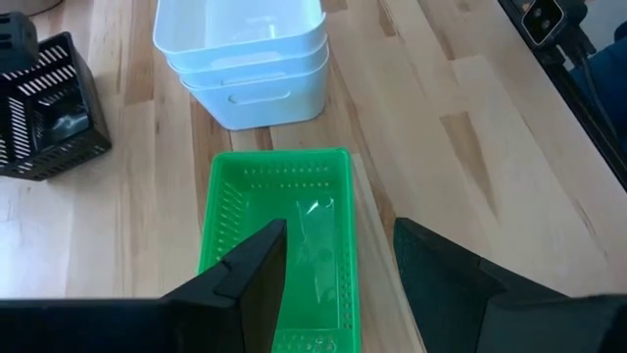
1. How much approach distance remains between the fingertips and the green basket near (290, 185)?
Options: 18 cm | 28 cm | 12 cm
18 cm
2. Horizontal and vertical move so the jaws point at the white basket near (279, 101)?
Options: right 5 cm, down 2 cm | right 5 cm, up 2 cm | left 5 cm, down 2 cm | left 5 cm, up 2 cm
left 5 cm, up 2 cm
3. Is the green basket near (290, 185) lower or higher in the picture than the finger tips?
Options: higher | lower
higher
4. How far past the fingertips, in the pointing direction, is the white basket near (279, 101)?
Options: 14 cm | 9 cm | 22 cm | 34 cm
22 cm
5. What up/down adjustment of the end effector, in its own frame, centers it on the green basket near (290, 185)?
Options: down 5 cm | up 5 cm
down 5 cm
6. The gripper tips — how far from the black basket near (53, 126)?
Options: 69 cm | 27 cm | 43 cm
43 cm
